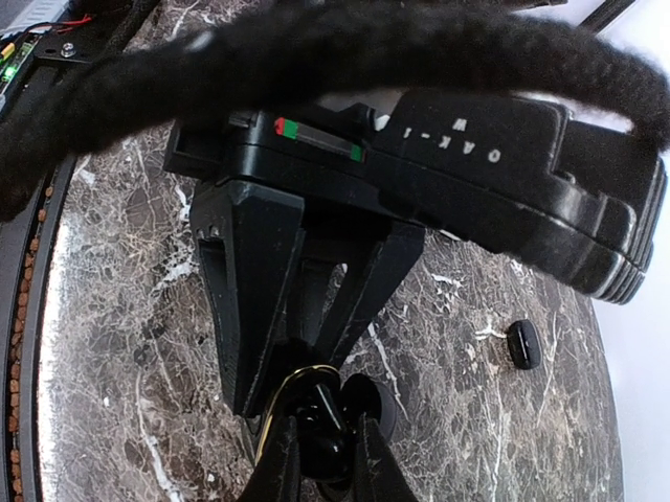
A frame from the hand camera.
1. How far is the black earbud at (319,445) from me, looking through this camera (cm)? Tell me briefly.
Roughly 8.0 cm from the viewpoint.
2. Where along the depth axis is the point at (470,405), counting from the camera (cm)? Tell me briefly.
27.4 cm from the camera.
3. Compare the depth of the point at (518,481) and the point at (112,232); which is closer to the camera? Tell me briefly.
The point at (112,232), I think.
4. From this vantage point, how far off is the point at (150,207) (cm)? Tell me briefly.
Depth: 21.7 cm.
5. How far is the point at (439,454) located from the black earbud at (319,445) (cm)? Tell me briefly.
It comes to 21.4 cm.
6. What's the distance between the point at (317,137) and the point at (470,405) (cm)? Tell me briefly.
Approximately 27.3 cm.
